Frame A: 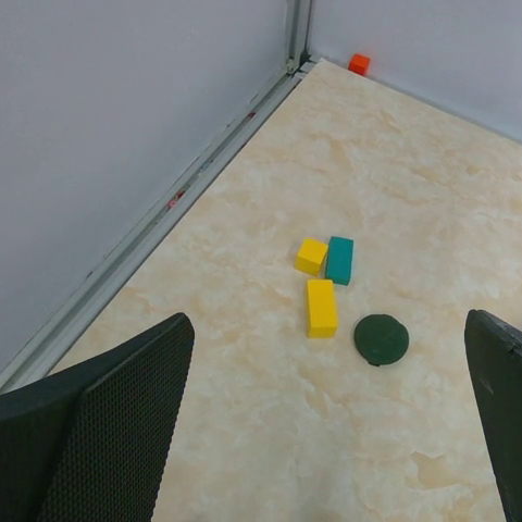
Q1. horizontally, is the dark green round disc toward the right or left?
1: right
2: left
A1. 1

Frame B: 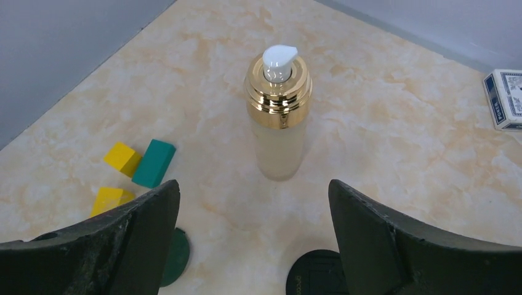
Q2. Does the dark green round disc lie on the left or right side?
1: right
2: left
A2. 2

